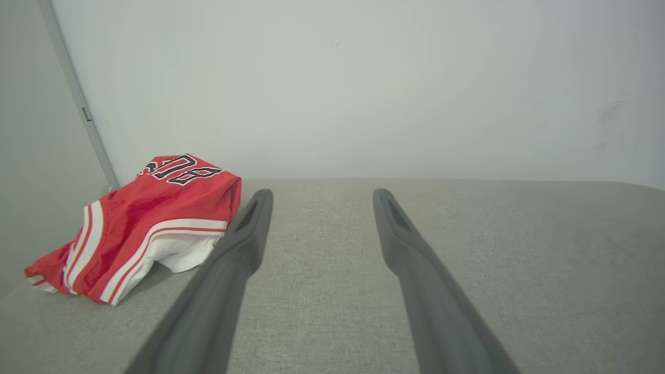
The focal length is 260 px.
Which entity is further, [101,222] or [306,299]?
[101,222]

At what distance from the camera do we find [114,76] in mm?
609

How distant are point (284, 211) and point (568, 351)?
13.53 inches

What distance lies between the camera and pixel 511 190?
451 mm

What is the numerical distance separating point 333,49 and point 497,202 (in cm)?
46.5

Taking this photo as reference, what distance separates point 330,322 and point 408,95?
1.816 ft

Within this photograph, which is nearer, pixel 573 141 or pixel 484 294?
pixel 484 294

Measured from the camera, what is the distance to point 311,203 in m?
0.411

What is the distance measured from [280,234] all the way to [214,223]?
0.083m

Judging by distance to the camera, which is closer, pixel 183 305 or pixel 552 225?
pixel 183 305

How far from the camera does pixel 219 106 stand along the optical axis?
642mm

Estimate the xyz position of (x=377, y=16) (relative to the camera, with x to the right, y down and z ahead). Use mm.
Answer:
(102, -361, 557)

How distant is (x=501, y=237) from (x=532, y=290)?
0.086 meters

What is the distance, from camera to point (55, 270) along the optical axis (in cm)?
25.0

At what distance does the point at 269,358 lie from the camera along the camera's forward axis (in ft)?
0.664

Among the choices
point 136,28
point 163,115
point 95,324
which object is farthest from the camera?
point 163,115

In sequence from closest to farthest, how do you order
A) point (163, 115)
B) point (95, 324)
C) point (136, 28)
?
point (95, 324)
point (136, 28)
point (163, 115)

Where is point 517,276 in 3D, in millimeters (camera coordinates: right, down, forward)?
(202, 106, 270)

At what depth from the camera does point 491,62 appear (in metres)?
0.592

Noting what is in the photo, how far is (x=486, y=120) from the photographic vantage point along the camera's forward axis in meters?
0.648

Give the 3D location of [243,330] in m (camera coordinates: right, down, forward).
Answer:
(-0.078, 0.134, 0.222)

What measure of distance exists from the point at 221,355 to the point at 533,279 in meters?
0.324

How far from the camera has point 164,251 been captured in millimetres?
263
